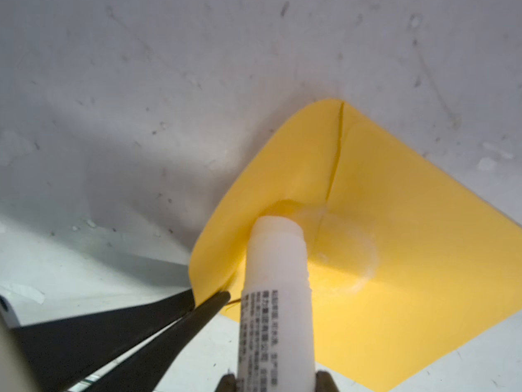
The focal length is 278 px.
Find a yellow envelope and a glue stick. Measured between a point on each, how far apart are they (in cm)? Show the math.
Yellow envelope: pixel (417, 267), depth ≈ 11.5 cm
Glue stick: pixel (276, 288), depth ≈ 9.1 cm
Gap across the image ≈ 5.9 cm
Depth gap = 11.5 − 9.1 = 2.4 cm
Total distance = √(gap across the image² + depth gap²) = √(5.9² + 2.4²) = 6.4 cm
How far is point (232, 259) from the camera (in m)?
0.12
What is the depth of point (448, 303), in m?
0.12
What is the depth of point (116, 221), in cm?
12.5
